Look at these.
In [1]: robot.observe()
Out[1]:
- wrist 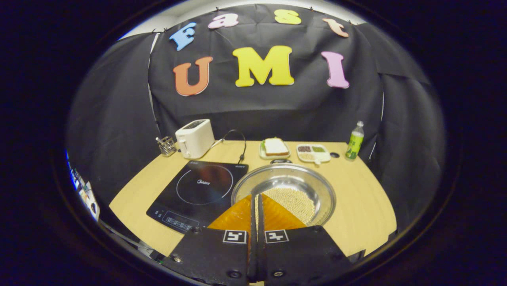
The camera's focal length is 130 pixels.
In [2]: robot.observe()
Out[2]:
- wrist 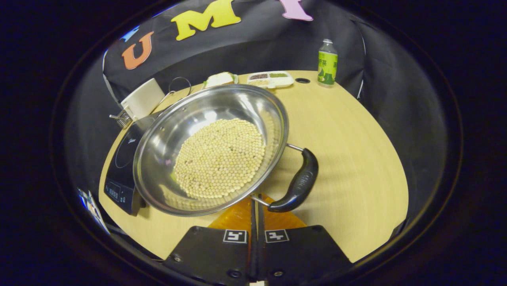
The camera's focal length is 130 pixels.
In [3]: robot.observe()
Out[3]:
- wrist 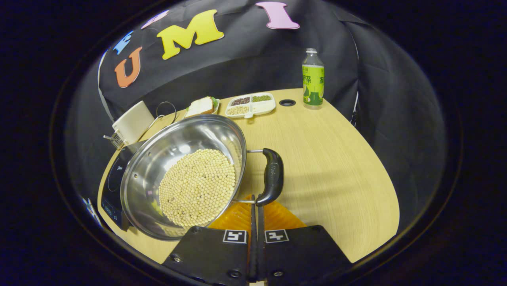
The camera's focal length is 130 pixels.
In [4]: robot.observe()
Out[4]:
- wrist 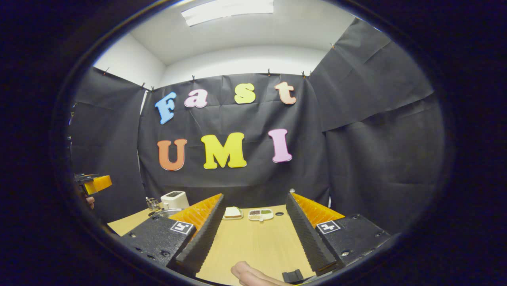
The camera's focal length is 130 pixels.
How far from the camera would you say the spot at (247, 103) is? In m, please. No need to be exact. 1.16m
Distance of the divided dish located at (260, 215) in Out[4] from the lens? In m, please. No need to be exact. 0.70m
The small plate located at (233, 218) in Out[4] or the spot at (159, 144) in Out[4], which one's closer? The small plate located at (233, 218) in Out[4]
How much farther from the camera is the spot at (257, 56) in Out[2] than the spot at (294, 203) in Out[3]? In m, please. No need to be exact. 0.35m
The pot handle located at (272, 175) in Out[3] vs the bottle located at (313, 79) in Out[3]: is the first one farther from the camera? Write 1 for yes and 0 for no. 0
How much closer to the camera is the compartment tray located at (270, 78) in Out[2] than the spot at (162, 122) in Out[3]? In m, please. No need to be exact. 0.11m
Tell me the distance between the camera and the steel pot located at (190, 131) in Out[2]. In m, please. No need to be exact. 0.26m
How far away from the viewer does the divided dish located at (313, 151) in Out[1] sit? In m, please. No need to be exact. 0.59m
